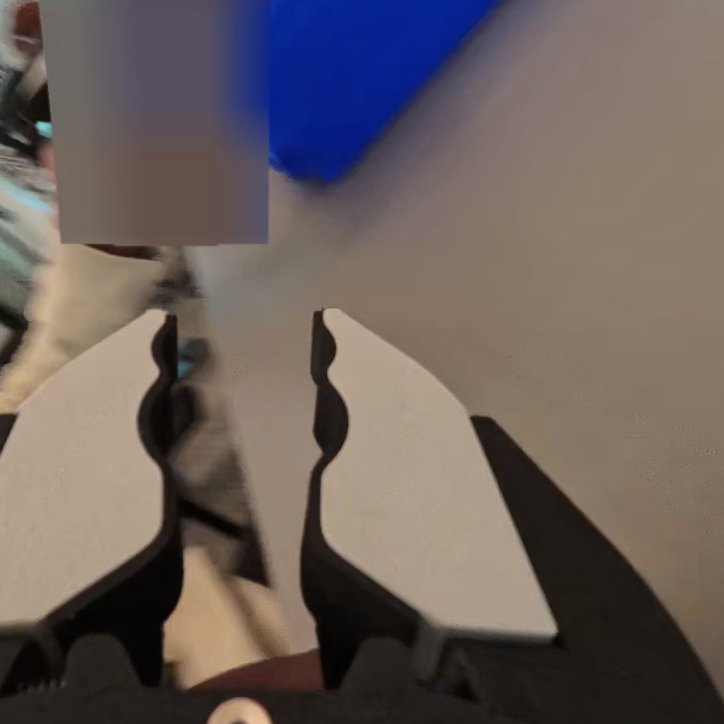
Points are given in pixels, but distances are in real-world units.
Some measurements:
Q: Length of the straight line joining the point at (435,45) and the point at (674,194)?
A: Around 25.9 centimeters
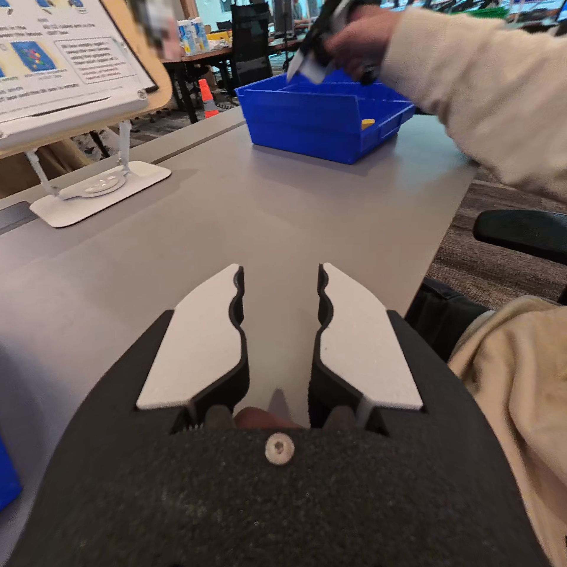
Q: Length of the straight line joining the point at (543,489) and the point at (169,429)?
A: Around 29.1 centimeters
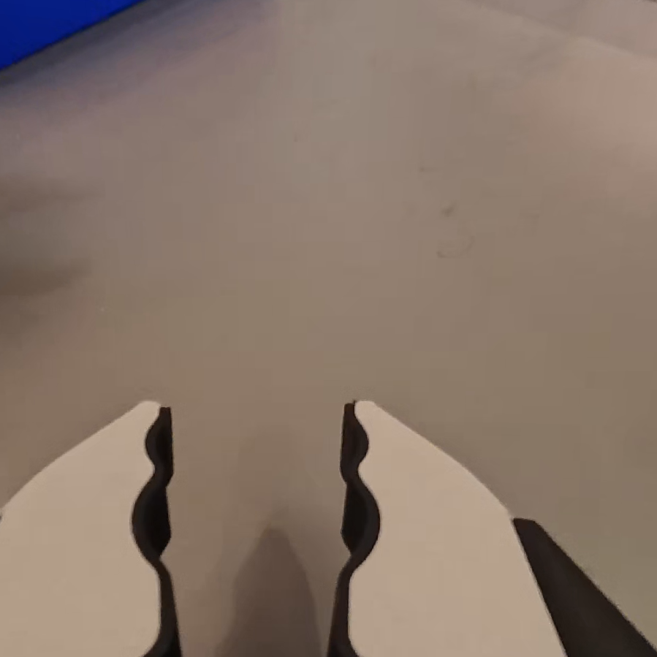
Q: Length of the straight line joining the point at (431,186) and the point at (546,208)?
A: Around 5.1 centimeters
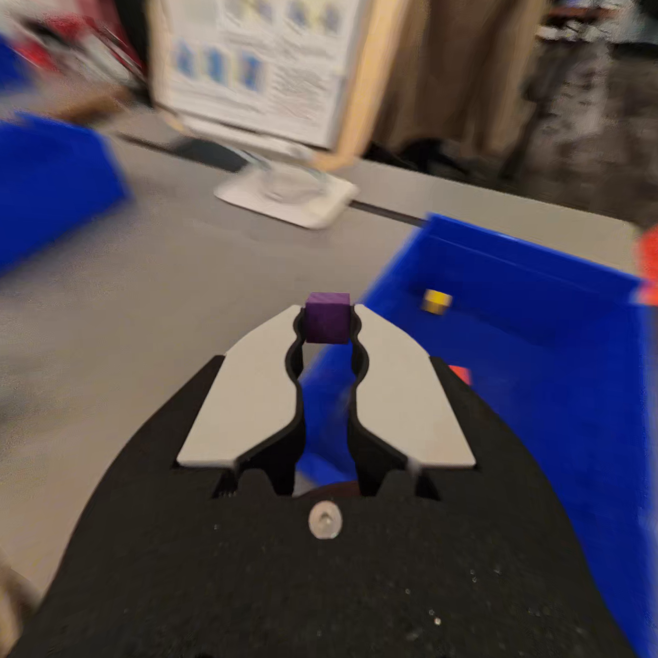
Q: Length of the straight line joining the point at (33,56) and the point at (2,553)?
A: Around 137.3 centimeters
